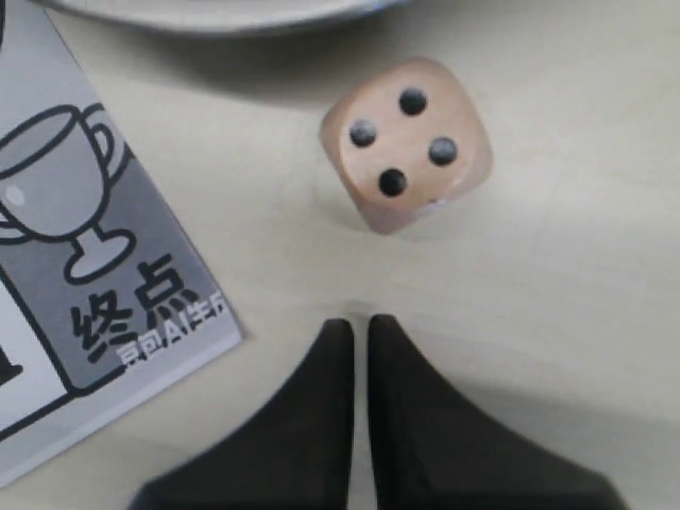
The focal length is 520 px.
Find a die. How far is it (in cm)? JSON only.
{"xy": [409, 142], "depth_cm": 10.3}
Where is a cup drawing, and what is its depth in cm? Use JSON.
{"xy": [96, 265], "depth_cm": 14.0}
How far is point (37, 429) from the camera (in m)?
0.14
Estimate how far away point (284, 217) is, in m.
0.14
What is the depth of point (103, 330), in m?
0.14
